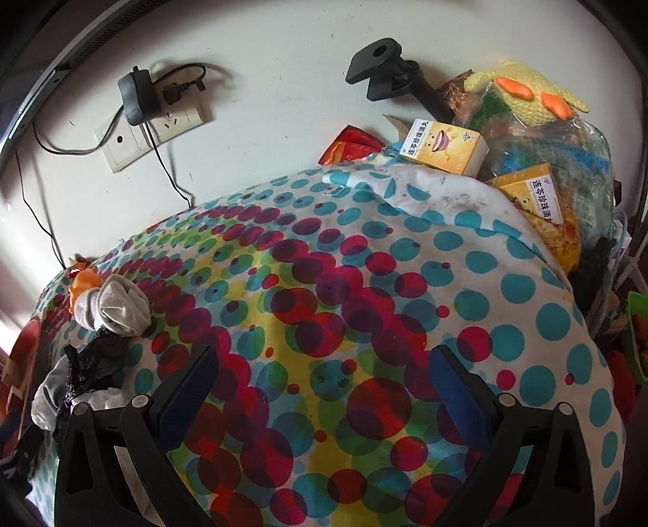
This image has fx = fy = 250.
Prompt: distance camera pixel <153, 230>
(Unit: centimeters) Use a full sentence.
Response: Pixel <153, 230> lies at roughly 32.9 cm from the camera.

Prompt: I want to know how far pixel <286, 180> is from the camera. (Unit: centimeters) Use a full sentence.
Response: The z-distance from the camera to pixel <286, 180> is 32.4 cm.

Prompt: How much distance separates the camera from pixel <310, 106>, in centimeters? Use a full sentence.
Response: The camera is separated from pixel <310, 106> by 27.9 cm.

